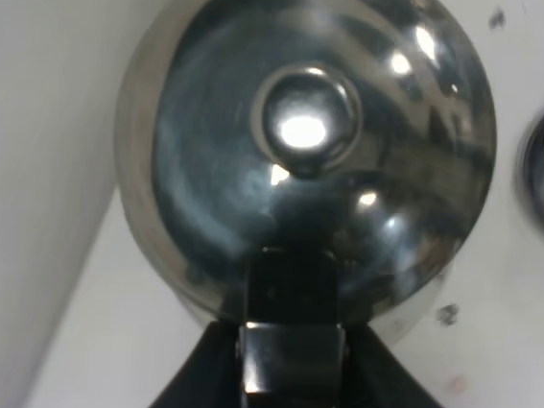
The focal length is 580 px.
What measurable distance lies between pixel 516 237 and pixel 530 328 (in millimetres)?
48

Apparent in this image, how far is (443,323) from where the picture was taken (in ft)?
1.047

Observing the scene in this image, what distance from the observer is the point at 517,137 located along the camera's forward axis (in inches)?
12.85

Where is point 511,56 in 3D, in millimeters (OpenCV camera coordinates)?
(140, -86, 343)

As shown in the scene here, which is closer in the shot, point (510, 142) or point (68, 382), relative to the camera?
point (510, 142)

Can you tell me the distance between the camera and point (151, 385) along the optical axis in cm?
41.4

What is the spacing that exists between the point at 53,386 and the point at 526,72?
403 mm

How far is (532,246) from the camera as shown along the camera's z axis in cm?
30.8

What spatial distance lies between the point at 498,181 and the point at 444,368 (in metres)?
0.105

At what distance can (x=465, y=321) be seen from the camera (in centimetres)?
31.4

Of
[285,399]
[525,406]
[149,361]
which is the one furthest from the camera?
[149,361]

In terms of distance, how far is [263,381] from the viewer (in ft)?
0.312

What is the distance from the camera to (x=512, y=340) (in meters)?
0.297

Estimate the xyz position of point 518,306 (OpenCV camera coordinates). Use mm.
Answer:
(126, 52, 302)

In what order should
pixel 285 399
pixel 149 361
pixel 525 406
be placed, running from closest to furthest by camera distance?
1. pixel 285 399
2. pixel 525 406
3. pixel 149 361

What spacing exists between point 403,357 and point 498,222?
0.090m

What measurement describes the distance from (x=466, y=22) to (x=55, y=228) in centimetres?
32.8

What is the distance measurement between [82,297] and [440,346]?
0.907ft

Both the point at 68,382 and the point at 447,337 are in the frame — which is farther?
the point at 68,382

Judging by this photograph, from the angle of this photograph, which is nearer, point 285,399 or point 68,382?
point 285,399

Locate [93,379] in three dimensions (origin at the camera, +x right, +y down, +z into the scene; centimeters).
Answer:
(-13.4, 13.1, 44.2)

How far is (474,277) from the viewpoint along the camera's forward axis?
319 millimetres

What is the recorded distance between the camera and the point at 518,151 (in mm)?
323
